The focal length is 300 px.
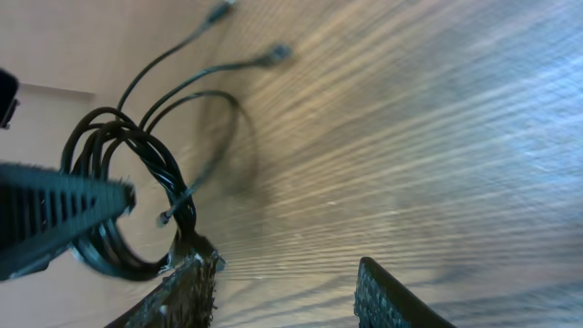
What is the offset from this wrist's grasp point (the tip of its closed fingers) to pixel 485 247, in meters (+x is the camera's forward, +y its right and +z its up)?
(0.036, 0.087, -0.003)

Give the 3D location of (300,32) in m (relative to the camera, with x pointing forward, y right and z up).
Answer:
(0.215, 0.008, 0.095)

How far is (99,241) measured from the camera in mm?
172

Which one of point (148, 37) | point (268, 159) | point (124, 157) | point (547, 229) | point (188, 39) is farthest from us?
point (124, 157)

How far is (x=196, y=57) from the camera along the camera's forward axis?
1.126ft

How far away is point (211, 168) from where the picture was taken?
1.047 ft

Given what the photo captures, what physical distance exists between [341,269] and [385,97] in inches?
4.36

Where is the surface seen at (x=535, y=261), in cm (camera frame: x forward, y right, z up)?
(11.8, 9.9, -4.0)

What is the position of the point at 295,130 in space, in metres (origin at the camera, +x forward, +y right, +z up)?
(0.220, 0.005, 0.023)

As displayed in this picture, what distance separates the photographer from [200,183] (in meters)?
0.34

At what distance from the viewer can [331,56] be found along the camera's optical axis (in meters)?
0.19

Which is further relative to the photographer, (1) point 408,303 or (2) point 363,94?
(2) point 363,94

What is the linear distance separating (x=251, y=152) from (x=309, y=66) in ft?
0.30

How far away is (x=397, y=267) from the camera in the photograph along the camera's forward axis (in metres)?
0.16

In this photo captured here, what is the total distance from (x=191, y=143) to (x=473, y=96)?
300mm

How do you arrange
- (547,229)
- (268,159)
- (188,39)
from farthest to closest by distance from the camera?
(188,39) → (268,159) → (547,229)

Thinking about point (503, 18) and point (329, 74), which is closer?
point (503, 18)

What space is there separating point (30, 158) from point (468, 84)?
98.8 centimetres

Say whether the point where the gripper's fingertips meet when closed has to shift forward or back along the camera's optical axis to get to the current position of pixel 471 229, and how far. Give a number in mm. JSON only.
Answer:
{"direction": "forward", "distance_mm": 40}

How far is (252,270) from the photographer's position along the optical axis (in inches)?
10.49

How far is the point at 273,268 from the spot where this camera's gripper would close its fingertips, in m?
0.16

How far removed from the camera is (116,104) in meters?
0.66

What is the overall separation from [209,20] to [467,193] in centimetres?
30.0

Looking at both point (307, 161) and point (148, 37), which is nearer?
point (307, 161)

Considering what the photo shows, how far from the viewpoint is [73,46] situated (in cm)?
65.7

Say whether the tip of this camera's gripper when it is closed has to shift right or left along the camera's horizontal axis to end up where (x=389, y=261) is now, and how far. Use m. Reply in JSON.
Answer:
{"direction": "right", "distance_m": 0.057}
